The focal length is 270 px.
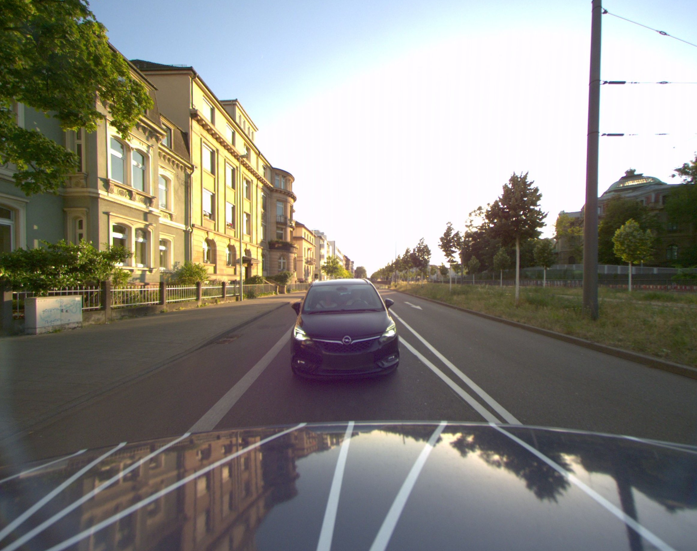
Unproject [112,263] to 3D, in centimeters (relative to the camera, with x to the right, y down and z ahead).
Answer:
(-785, -37, 924)

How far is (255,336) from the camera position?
8.61 metres

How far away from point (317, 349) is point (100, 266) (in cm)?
871

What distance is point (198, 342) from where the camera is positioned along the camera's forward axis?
763 cm

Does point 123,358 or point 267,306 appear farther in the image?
point 267,306

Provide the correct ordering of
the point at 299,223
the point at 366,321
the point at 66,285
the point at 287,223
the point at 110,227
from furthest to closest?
the point at 299,223
the point at 287,223
the point at 110,227
the point at 66,285
the point at 366,321

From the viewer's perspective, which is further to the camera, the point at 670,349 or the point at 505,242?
the point at 505,242

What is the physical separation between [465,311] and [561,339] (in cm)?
571

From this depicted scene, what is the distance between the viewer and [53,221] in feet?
36.9

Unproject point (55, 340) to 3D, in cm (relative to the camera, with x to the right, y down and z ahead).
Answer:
(-773, 172, 727)

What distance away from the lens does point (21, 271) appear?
7105 millimetres

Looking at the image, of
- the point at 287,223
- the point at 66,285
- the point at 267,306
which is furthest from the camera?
the point at 287,223

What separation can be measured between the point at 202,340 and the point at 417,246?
28.0 meters

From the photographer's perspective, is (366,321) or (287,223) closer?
(366,321)

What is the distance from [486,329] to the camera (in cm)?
853

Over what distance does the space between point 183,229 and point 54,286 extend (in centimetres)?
1225

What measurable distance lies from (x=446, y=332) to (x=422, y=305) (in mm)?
8588

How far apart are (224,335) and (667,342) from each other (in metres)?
11.2

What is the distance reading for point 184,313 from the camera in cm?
1271

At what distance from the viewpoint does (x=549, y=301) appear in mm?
11376

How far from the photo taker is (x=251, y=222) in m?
30.3

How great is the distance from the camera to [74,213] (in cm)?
1152

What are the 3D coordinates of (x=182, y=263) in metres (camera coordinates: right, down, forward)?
(-11.31, -0.81, 18.92)
